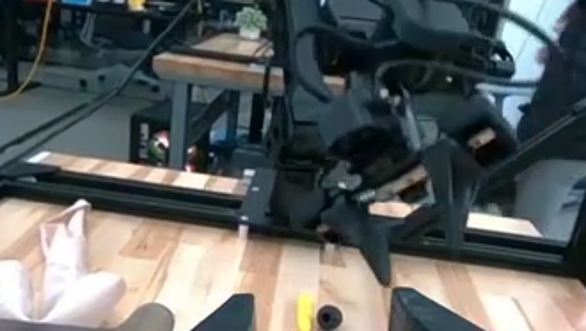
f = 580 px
1. How far does the small banana located at <306, 314> sit from the point at <86, 40> (meters)? Digits only.
4.61
2. The small banana located at <306, 314> is how far from the camera (meters)? Digits only.
0.54
3. What distance separates the point at <203, 330> from the camera (meters)? Digits only.
0.08
4. What depth does the camera see the point at <309, 257> at (meters)? Digits only.
0.67
5. What distance is the point at <169, 64> from the camera at (meters)? Digits only.
1.94
6. Is the point at <86, 40> more remote from the camera than the point at <263, 200>? (Y/N)
Y
